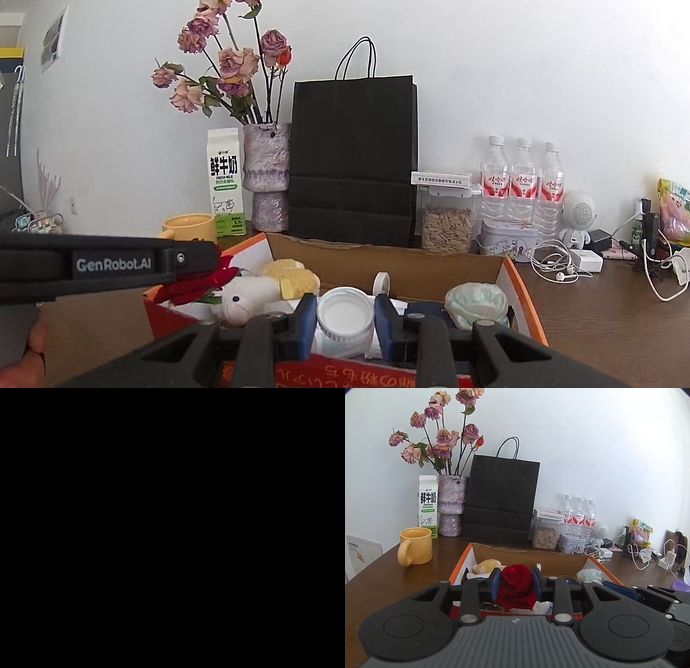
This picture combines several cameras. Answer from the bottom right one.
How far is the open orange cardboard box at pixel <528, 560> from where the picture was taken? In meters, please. ~0.410m
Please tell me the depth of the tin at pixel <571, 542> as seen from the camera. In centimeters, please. ~61.6cm
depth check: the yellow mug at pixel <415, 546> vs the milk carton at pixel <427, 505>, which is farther the milk carton
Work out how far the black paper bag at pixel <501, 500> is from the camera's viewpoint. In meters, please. ~0.580m
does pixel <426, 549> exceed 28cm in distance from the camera yes
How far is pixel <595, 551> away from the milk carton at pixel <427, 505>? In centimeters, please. ~69.5cm
